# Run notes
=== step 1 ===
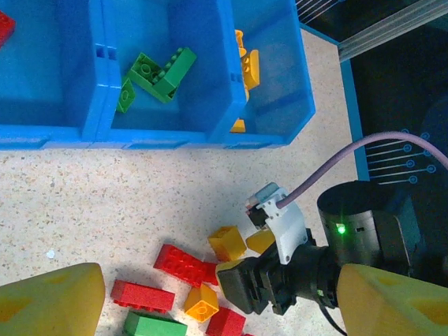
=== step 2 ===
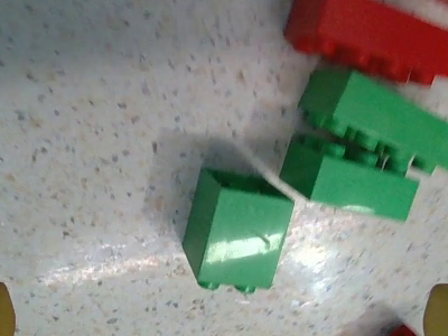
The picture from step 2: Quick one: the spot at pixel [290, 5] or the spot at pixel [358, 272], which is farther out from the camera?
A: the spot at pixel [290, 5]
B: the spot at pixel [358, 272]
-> B
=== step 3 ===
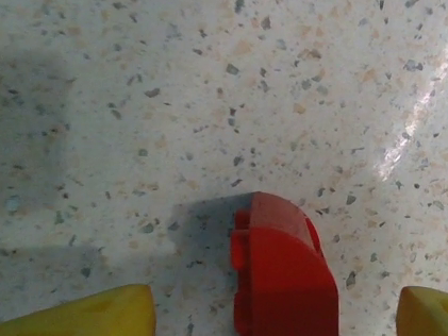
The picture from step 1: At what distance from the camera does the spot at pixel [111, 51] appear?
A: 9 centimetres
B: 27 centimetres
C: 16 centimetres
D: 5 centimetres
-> B
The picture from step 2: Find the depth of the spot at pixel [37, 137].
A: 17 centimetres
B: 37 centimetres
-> A
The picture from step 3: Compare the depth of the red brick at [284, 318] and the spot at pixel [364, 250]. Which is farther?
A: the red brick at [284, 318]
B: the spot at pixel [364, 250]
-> B
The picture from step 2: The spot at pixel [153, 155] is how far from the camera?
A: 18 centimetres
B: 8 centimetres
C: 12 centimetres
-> A
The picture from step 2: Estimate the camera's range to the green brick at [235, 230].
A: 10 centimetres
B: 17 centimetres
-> B
